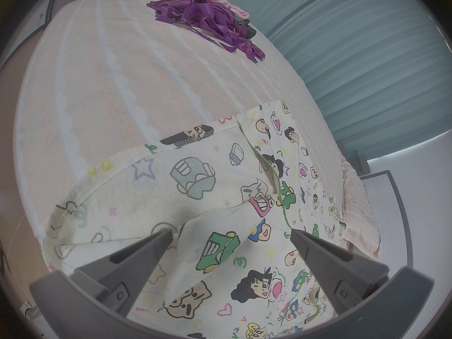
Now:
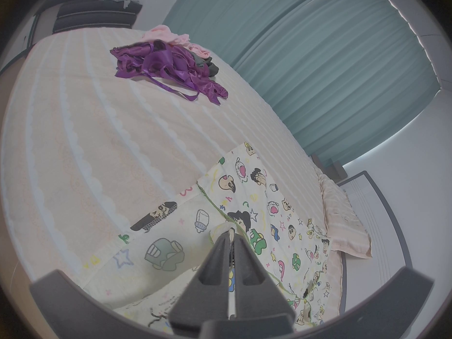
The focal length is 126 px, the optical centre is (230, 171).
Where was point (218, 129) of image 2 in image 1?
[256, 82]
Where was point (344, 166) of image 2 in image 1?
[368, 161]
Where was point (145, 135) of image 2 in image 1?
[186, 66]
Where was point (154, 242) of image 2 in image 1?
[185, 158]
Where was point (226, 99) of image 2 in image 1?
[262, 61]
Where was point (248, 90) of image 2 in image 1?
[282, 61]
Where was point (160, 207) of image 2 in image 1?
[196, 128]
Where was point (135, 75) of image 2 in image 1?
[175, 22]
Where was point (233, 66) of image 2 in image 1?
[268, 37]
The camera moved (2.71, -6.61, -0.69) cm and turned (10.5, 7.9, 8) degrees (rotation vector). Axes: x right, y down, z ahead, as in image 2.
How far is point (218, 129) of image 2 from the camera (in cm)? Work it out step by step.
In image 1: (256, 82)
Lens distortion: too large to triangulate
Estimated depth ≈ 32.7 cm
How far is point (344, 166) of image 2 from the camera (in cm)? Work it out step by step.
In image 1: (368, 161)
Lens distortion: too large to triangulate
Estimated depth ≈ 125.6 cm
